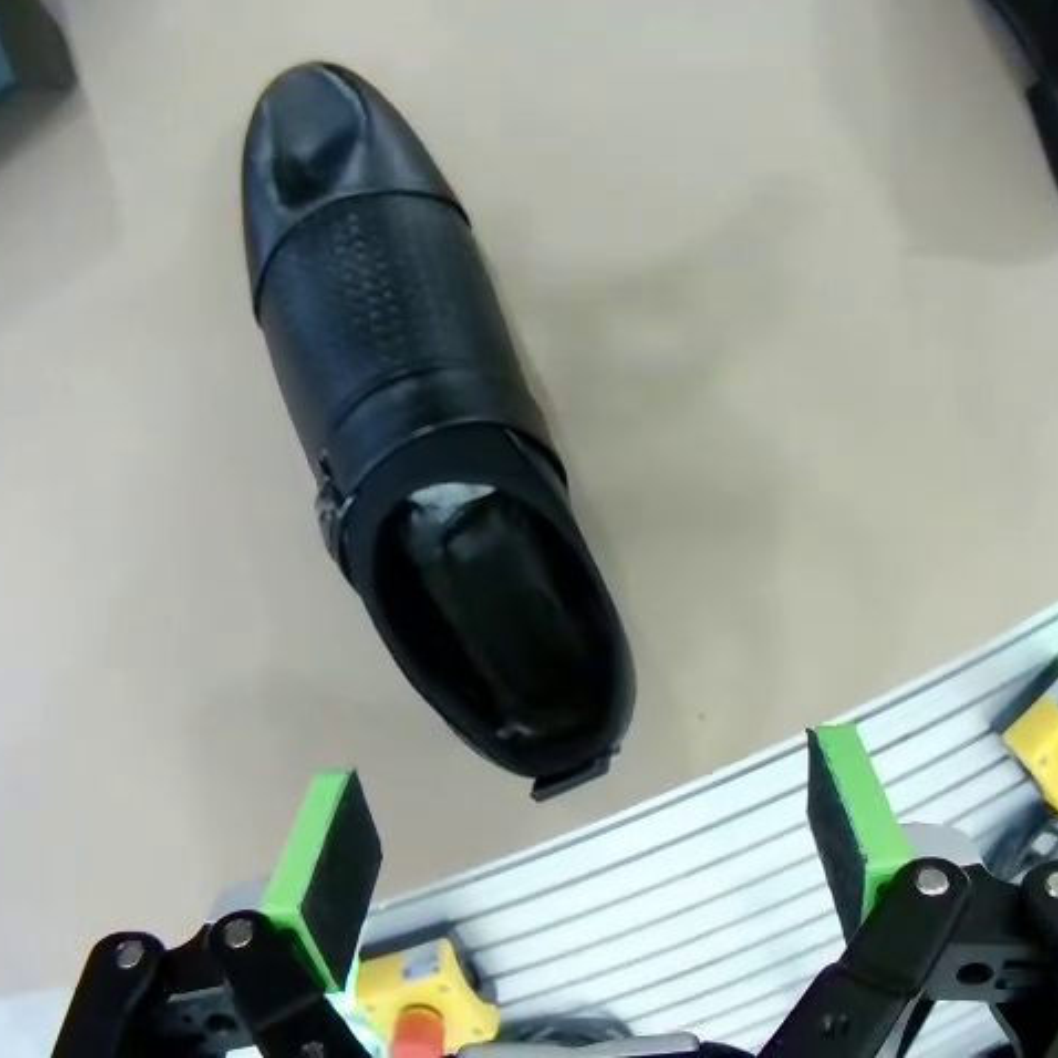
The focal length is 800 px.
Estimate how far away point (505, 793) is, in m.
0.345
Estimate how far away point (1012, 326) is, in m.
0.317
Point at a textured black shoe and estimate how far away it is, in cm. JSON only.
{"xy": [441, 476], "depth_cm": 22.1}
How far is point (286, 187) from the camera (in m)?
0.249
